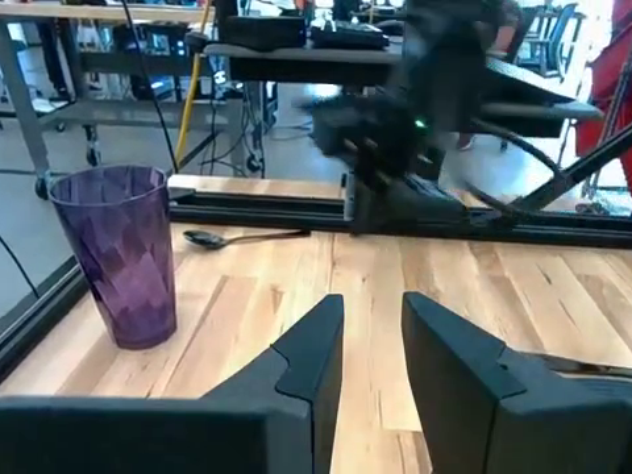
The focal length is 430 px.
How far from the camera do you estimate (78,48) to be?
9.551ft

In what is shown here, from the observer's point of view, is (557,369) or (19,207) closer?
(557,369)

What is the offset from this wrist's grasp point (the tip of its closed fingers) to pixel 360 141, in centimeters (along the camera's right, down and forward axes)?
(2.2, -10.0, 25.0)

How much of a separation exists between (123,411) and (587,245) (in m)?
0.70

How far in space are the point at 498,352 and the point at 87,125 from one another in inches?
131.10

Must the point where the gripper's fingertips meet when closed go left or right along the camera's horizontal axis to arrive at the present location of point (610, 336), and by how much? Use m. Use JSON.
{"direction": "right", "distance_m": 0.299}

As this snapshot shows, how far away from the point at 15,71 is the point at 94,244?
101.77 inches

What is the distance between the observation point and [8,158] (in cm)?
310.2

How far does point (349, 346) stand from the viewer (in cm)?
42.0

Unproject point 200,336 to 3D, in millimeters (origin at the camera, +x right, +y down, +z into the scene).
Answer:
(-114, 99, 429)

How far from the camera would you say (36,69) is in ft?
12.12

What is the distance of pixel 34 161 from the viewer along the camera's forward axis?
2547 millimetres

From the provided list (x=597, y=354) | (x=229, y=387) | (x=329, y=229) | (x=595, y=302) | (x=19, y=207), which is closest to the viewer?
(x=229, y=387)

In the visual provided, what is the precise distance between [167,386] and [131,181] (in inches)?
7.37

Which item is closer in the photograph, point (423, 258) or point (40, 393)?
point (40, 393)

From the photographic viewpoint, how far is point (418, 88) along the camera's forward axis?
0.967 ft

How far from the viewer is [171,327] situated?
0.43 m

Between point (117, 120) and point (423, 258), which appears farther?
point (117, 120)

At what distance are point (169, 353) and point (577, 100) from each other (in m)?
0.88

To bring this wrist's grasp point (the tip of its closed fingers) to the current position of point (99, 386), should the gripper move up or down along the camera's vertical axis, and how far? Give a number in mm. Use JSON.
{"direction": "down", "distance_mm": 109}

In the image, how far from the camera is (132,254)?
364 mm

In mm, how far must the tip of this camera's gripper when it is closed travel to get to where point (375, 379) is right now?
298

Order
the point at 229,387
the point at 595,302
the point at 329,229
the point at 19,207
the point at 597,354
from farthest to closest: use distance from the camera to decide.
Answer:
1. the point at 19,207
2. the point at 329,229
3. the point at 595,302
4. the point at 597,354
5. the point at 229,387

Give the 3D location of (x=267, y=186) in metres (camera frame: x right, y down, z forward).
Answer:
(-0.083, -0.089, 0.756)

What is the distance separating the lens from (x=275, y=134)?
3673 mm

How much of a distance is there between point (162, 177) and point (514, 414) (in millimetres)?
375

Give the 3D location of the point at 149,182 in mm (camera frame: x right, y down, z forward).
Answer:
(-151, -50, 395)
